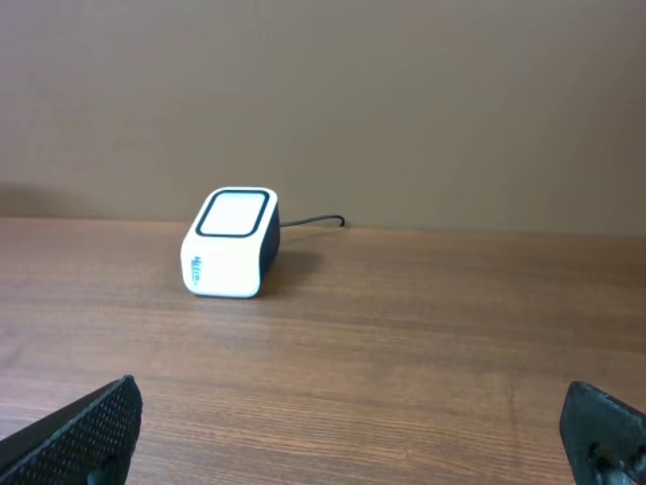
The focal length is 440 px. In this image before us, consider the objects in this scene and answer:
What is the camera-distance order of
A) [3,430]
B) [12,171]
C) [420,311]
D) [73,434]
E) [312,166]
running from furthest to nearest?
[12,171] > [312,166] > [420,311] > [3,430] > [73,434]

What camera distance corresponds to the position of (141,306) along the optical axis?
1.595ft

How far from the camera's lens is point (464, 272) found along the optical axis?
1.668 feet

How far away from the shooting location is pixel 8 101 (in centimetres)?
67.3

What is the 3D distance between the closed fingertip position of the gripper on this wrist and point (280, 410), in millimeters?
266

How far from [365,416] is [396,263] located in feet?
0.802

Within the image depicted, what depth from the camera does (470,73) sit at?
20.48 inches

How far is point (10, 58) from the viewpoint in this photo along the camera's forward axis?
0.641 meters

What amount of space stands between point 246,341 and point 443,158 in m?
0.347

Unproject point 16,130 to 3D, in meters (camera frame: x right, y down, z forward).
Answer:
(-0.465, -0.171, 0.691)

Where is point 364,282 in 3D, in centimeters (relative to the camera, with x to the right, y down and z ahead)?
(4.8, 4.6, 50.4)

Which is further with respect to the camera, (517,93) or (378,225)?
(378,225)

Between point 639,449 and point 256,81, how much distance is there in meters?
0.588

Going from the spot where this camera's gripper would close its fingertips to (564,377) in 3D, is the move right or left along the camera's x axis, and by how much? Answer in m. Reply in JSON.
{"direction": "right", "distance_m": 0.194}

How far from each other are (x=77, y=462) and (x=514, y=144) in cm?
57.4

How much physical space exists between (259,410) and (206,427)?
40 millimetres

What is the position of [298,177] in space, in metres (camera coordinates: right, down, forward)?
(-0.034, -0.093, 0.630)

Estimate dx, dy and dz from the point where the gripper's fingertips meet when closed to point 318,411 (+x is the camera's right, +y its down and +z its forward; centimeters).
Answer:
(-0.9, 9.5, 24.1)

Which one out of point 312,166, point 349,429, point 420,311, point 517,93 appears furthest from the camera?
point 312,166

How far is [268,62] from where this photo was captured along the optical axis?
56.8 centimetres

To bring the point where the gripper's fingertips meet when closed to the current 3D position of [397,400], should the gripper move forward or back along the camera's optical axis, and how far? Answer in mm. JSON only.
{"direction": "forward", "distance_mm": 245}

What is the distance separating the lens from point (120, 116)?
646 millimetres

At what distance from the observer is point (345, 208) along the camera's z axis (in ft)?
2.087

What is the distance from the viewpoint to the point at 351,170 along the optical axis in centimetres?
60.9

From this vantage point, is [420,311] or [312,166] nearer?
[420,311]

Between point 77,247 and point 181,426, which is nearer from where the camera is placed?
point 181,426

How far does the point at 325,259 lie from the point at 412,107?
0.225 metres
